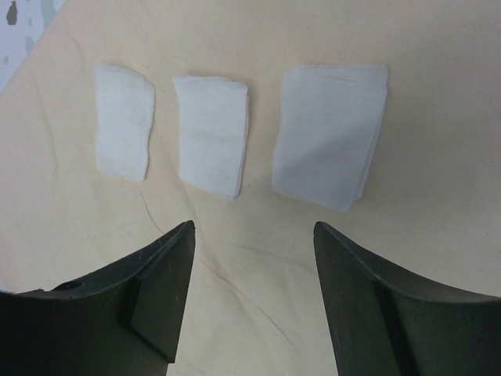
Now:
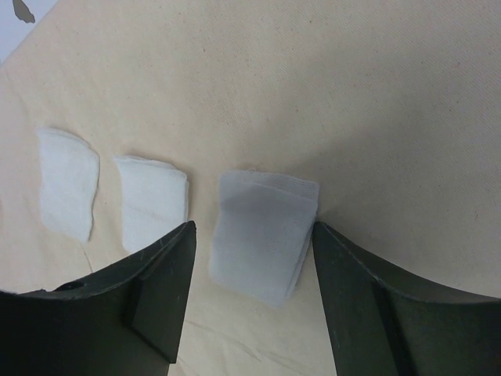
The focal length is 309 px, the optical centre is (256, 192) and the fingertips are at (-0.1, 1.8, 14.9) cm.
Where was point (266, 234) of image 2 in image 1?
[332, 132]
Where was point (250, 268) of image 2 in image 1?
[315, 171]
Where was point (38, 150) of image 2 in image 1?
[94, 93]
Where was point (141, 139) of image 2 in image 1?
[198, 59]
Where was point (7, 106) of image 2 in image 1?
[64, 54]
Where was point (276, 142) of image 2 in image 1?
[340, 32]
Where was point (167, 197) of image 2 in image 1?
[227, 113]
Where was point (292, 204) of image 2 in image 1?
[359, 95]
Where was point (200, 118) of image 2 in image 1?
[260, 25]
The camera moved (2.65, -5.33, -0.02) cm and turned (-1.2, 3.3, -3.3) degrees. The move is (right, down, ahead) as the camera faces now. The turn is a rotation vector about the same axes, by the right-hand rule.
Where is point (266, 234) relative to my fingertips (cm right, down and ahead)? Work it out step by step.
Same point in image 1: (332, 132)
Lens distortion: small
Without the rotation = (332, 132) rotated by (1.2, -3.3, 3.3) degrees = (317, 130)
Parallax in y = 130 − 234 = -104 px
Pixels from centre = 130 − 192 = -62 px
Depth = (focal length × move down − pixels from centre × move ahead) ÷ parallax = (309 × (-5.33) − (-62) × (-0.02)) ÷ (-104) = (-1646.97 − 1.24) ÷ (-104) = -1648.21 ÷ (-104) = 15.8 cm
Right of the camera = (x − centre x) × depth ÷ focal length = (266 − 256) × 15.8 ÷ 309 = 0.5 cm
Down from the camera = (y − centre y) × depth ÷ focal length = (234 − 192) × 15.8 ÷ 309 = 2.1 cm
From the fingertips = (right, down, depth) − fingertips = (0.5, 2.1, 15.8) − (-0.1, 1.8, 14.9) = (0.6, 0.3, 0.9) cm
Between the fingers? yes
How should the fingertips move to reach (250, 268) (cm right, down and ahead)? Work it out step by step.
Same point in image 1: (315, 171)
Lens distortion: small
Without the rotation = (315, 171) rotated by (1.2, -3.3, 3.3) degrees = (298, 168)
Parallax in y = 168 − 268 = -100 px
Pixels from centre = 168 − 192 = -24 px
Depth = (focal length × move down − pixels from centre × move ahead) ÷ parallax = (309 × (-5.33) − (-24) × (-0.02)) ÷ (-100) = (-1646.97 − 0.48) ÷ (-100) = -1647.45 ÷ (-100) = 16.5 cm
Right of the camera = (x − centre x) × depth ÷ focal length = (250 − 256) × 16.5 ÷ 309 = -0.3 cm
Down from the camera = (y − centre y) × depth ÷ focal length = (268 − 192) × 16.5 ÷ 309 = 4.1 cm
From the fingertips = (right, down, depth) − fingertips = (-0.3, 4.1, 16.5) − (-0.1, 1.8, 14.9) = (-0.2, 2.3, 1.6) cm
Between the fingers? no
